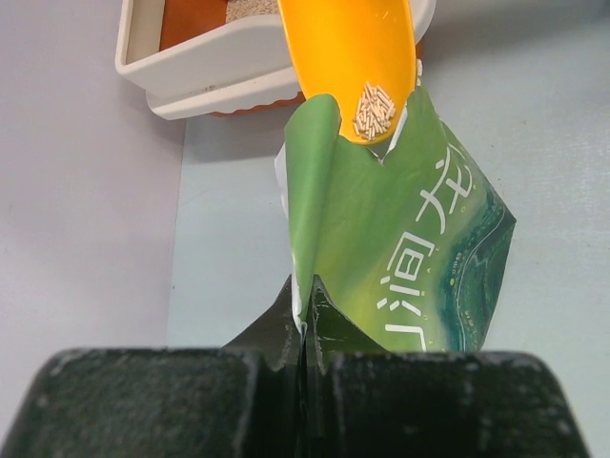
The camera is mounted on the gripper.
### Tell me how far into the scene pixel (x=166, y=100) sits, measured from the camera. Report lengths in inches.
Roughly 18.6 inches from the viewpoint.

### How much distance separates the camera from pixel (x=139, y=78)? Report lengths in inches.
Roughly 17.3 inches from the viewpoint.

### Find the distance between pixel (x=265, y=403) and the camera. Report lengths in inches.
1.7 inches.

